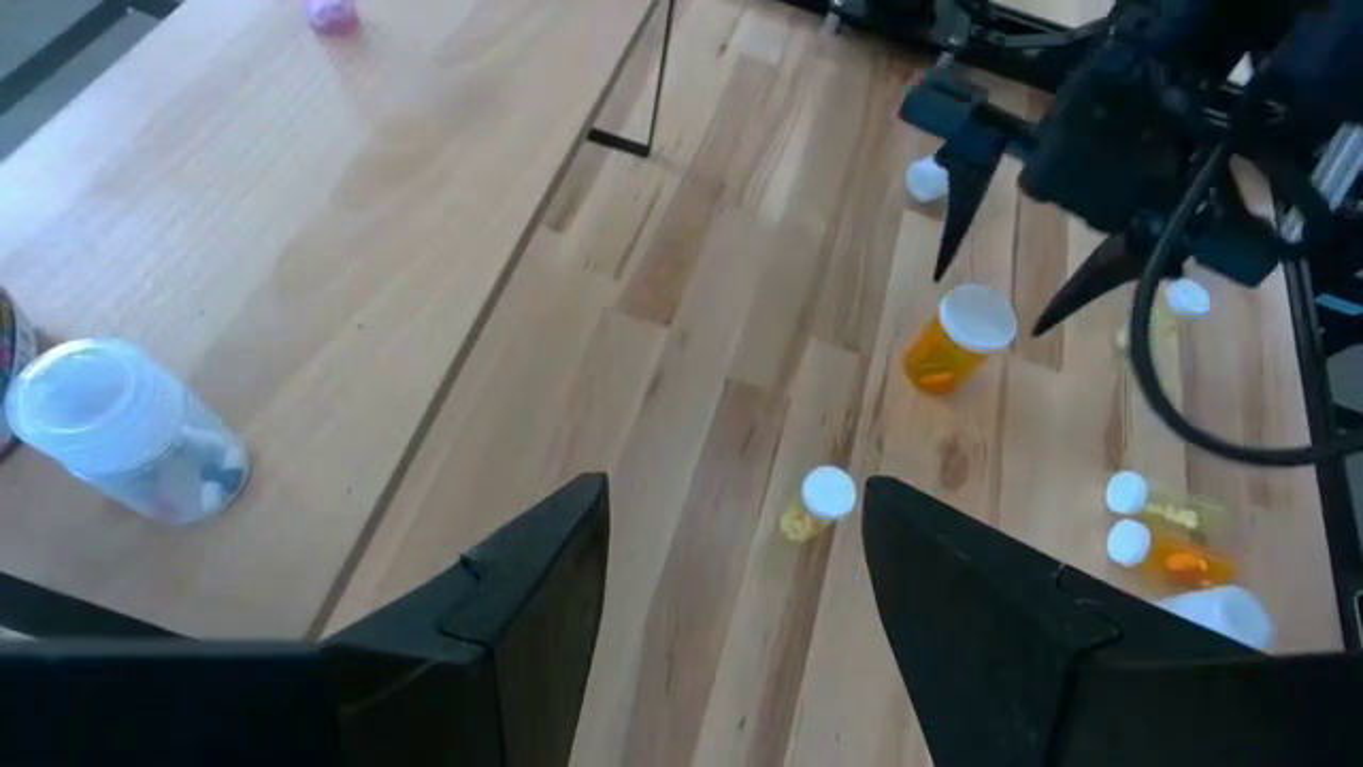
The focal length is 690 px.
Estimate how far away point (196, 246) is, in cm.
26.3
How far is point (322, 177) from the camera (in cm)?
28.6
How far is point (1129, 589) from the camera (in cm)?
41.5
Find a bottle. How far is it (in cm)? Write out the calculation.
Pixel: (107, 414)
Edge pixels: (94, 484), (170, 373)
Apparent span = √((170 - 94)² + (484 - 373)²) = 135 px
Real span ≈ 3.3 cm
Depth = focal length × real span / apparent span = 690 × 3.3 / 135 = 16.9 cm
